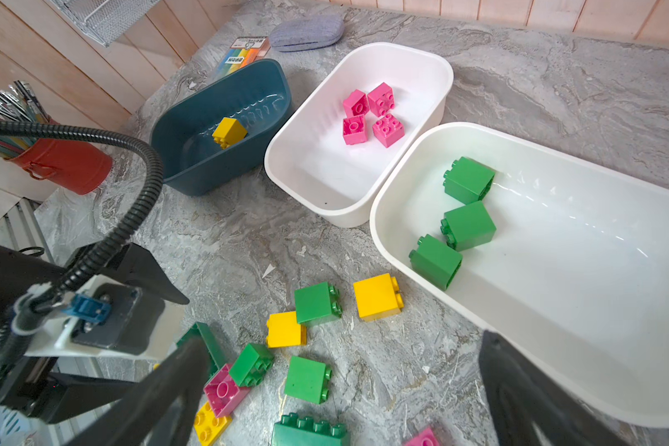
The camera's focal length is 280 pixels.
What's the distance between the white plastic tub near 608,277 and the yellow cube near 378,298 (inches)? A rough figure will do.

8

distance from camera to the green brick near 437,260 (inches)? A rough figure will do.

10

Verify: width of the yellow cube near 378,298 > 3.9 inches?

no

